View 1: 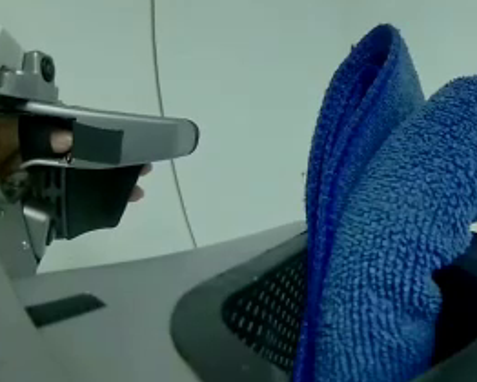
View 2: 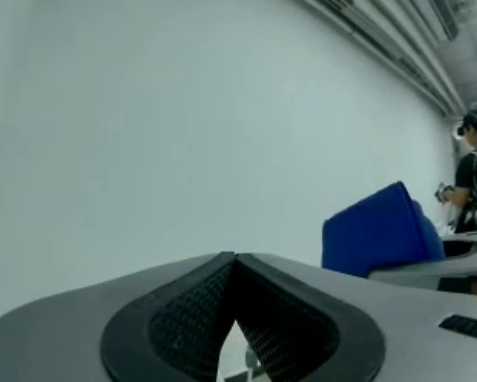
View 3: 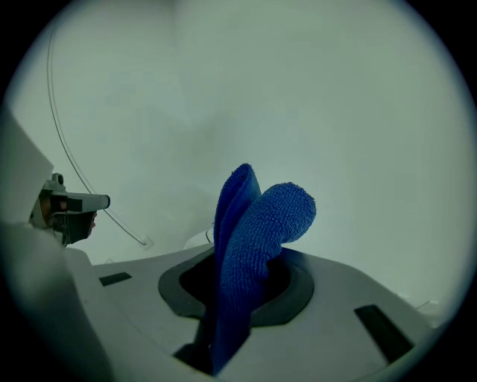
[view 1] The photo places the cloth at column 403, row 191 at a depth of 6 cm.
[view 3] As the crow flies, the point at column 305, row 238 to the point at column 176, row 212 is 81 cm.
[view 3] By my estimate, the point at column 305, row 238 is 40 cm from the camera.
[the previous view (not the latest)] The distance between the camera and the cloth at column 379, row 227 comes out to 20 cm.
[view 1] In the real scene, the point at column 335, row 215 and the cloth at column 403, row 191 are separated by 2 cm, point to point.
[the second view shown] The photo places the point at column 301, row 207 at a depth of 145 cm.
